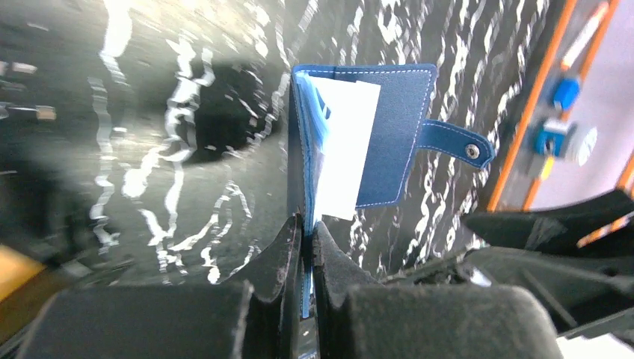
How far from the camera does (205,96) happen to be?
22.7 centimetres

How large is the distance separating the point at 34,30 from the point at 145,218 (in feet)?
0.417

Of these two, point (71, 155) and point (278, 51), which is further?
point (278, 51)

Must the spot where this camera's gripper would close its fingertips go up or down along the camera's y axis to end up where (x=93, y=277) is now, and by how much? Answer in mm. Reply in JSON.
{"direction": "down", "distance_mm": 50}

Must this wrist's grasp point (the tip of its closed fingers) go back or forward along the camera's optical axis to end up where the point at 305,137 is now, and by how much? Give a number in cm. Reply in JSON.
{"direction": "back", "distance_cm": 2.5}

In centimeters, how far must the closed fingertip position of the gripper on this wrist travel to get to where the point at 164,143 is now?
13.0

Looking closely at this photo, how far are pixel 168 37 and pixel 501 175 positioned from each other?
0.532 m

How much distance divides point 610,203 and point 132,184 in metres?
0.355

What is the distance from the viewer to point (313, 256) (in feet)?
0.318

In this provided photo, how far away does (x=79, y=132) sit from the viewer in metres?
0.191

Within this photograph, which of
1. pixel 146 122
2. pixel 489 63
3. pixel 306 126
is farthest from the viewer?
pixel 489 63

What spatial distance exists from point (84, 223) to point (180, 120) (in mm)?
92

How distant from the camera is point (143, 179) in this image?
0.222 metres

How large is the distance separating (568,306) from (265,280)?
248mm

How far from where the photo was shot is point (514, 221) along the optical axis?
26.7 centimetres

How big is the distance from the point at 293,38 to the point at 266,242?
0.597 feet

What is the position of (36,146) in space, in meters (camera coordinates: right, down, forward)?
(-0.156, -0.021, 0.182)

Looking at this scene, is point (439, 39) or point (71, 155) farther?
point (439, 39)

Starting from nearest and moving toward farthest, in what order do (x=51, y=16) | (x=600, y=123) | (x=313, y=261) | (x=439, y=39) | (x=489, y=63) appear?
(x=313, y=261), (x=51, y=16), (x=439, y=39), (x=489, y=63), (x=600, y=123)

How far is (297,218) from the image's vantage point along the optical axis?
0.457 feet

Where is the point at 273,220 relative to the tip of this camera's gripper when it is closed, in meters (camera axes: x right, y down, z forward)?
(-0.033, 0.018, 0.156)

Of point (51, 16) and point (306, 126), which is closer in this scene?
point (306, 126)

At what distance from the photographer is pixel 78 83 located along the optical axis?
0.182 metres

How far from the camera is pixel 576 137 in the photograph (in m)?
0.523

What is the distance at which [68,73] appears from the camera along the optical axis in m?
0.178

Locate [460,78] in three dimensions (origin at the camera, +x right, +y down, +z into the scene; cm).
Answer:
(18.4, -12.9, 39.7)

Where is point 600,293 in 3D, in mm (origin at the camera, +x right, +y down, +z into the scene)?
(193, 74, 213)
